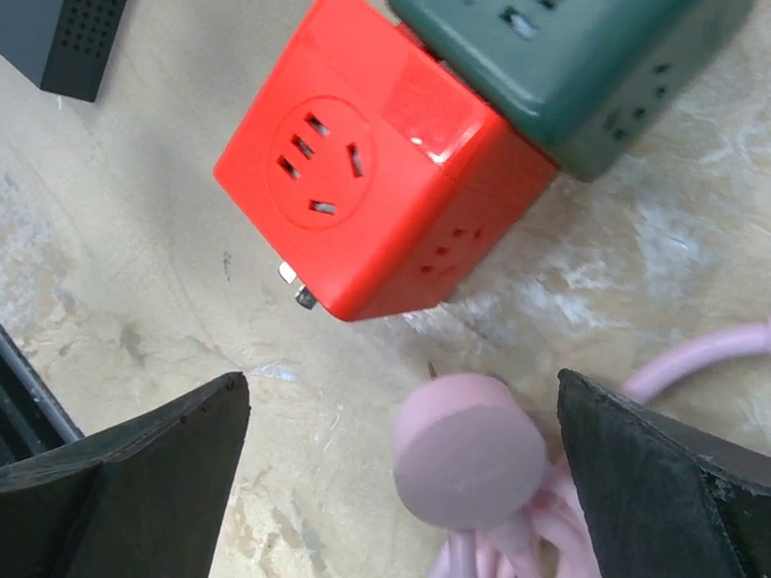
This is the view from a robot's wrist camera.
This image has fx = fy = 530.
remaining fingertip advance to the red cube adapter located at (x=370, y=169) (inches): 0.7
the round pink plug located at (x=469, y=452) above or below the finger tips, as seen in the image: below
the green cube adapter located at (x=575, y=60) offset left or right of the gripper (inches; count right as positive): +1.3
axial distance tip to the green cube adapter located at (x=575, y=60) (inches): 0.7
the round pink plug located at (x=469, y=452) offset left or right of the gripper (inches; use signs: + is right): +0.7
